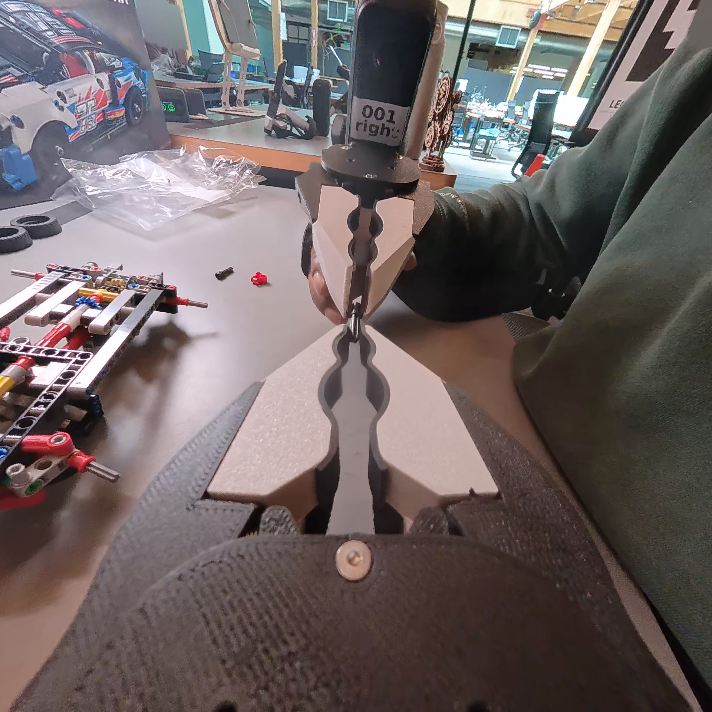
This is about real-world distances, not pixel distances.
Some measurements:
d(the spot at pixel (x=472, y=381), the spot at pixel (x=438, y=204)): 17.5 centimeters.
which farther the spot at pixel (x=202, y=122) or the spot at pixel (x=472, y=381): The spot at pixel (x=202, y=122).
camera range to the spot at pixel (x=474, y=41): 472.7 centimeters.
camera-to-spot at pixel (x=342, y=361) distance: 12.5 centimeters.
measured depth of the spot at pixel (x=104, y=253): 35.0 centimeters.
